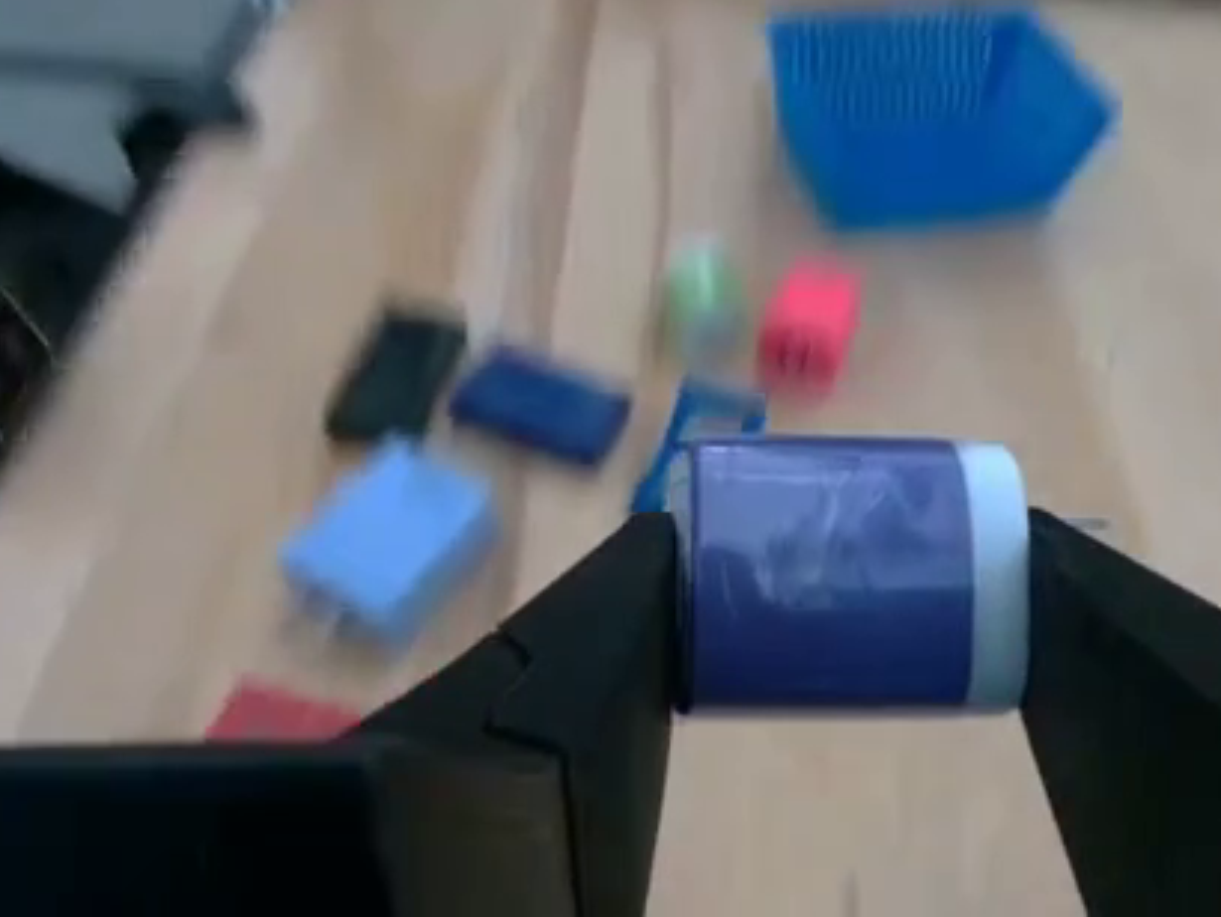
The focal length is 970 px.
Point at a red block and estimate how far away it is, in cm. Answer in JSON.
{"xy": [811, 317], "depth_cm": 38.6}
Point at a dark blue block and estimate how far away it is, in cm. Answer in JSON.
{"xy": [534, 400], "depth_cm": 36.4}
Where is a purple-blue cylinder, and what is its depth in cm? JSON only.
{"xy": [850, 531], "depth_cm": 9.1}
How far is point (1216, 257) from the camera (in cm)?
48.7
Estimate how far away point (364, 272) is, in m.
0.43
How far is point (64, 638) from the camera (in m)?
0.30
